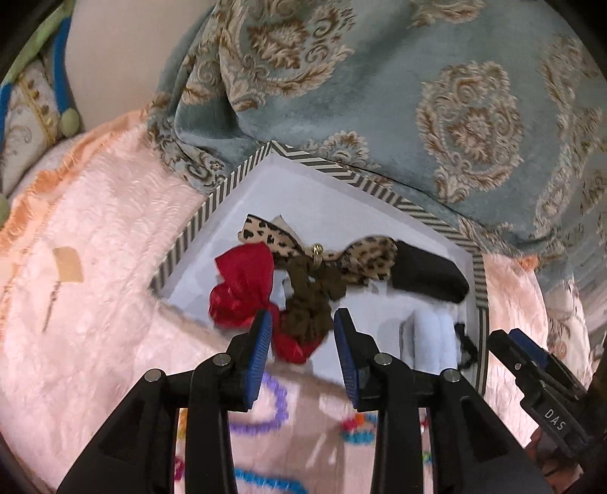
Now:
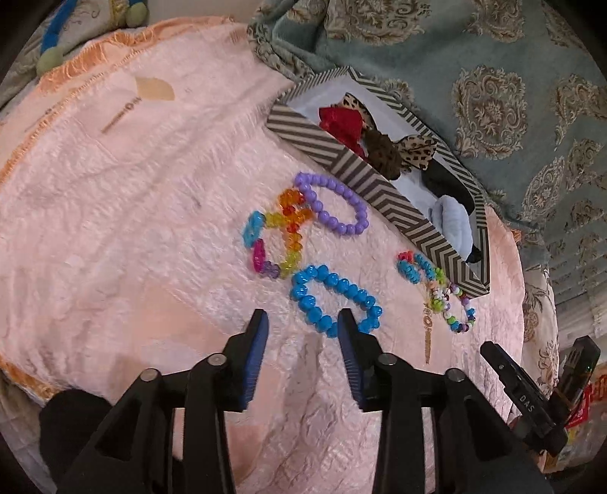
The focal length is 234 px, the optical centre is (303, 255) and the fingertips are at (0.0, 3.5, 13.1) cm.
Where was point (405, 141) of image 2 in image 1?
[351, 250]
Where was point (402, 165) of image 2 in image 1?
[352, 281]
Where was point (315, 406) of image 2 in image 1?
out of view
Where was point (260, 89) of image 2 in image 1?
[159, 235]
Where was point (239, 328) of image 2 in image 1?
out of view
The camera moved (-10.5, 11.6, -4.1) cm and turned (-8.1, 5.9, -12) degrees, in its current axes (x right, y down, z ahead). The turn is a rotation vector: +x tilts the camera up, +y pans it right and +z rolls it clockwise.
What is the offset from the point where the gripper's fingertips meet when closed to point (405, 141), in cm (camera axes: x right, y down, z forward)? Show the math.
Same point in image 1: (351, 250)
Lens distortion: too large to triangulate
Depth by eye ~ 24.9 cm
Right of the camera ~ 12.8 cm
Down from the camera ~ -14.3 cm
From the fingertips = (right, down, depth) - fingertips = (12.8, -14.3, 24.9) - (0.0, 3.5, 13.1) = (12.8, -17.8, 11.8) cm
Is that point where the fingertips would close? no
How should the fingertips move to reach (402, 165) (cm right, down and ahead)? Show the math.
Same point in image 1: (352, 281)
Lens distortion: too large to triangulate
Depth by eye ~ 26.6 cm
Right of the camera ~ 12.7 cm
Down from the camera ~ -11.5 cm
From the fingertips = (right, down, depth) - fingertips = (12.7, -11.5, 26.6) - (0.0, 3.5, 13.1) = (12.7, -15.0, 13.5) cm
Is that point where the fingertips would close? no
